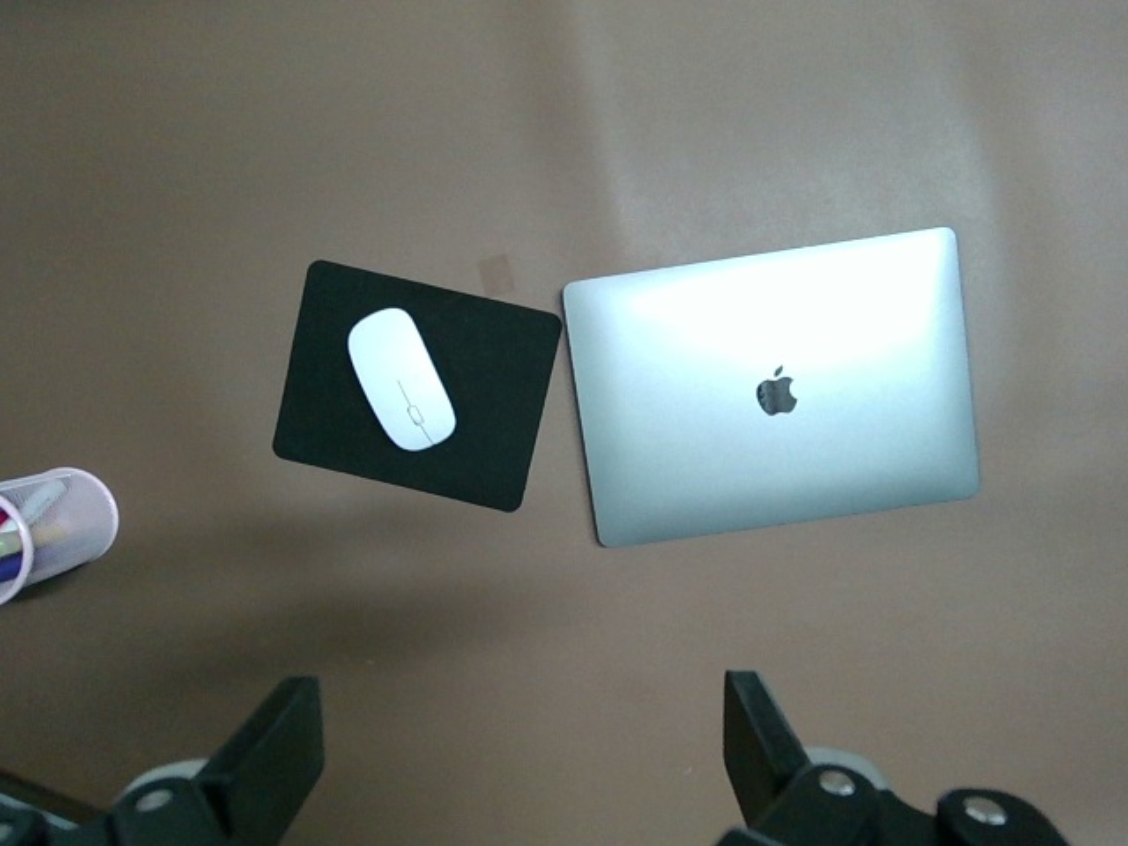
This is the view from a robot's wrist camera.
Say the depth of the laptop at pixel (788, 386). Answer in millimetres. 528
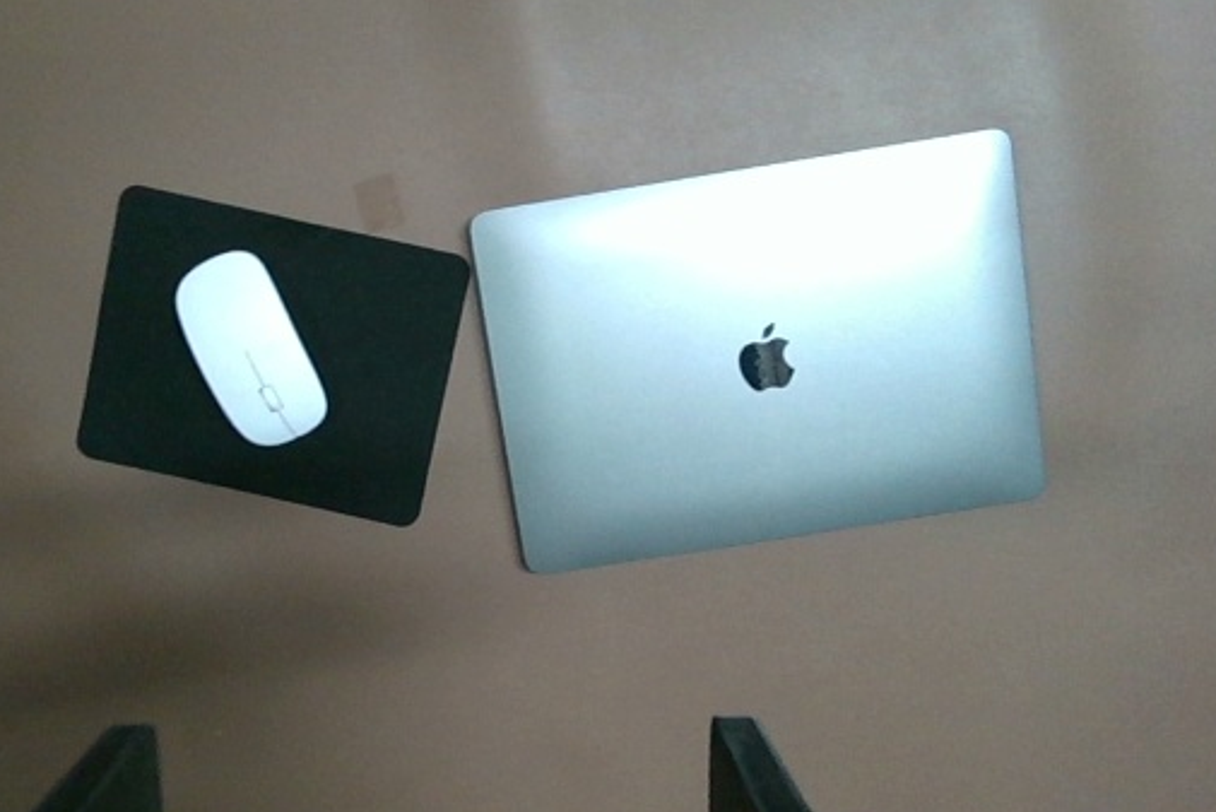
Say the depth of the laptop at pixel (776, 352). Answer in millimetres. 526
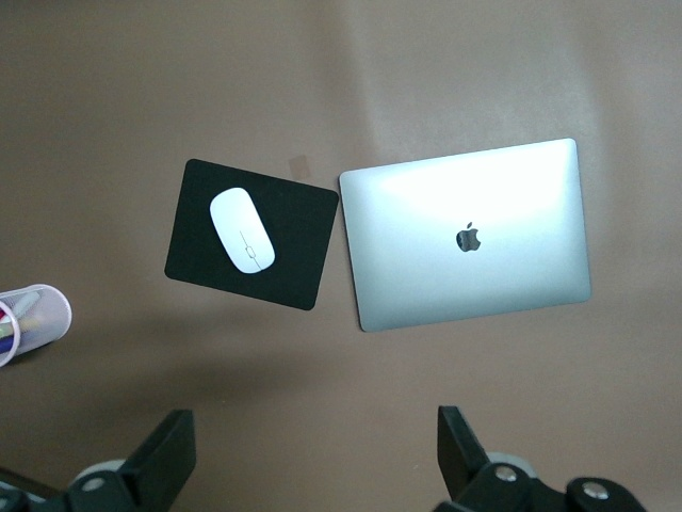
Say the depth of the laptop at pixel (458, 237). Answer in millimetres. 530
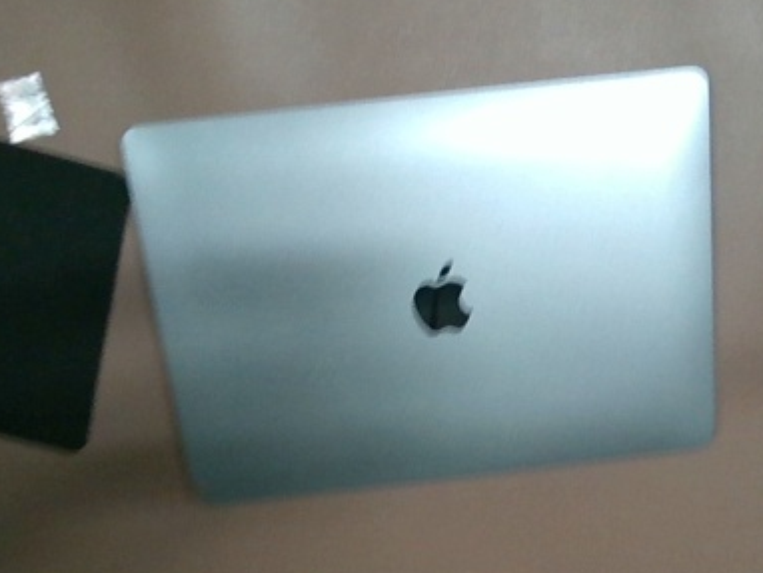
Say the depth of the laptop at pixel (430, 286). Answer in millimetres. 419
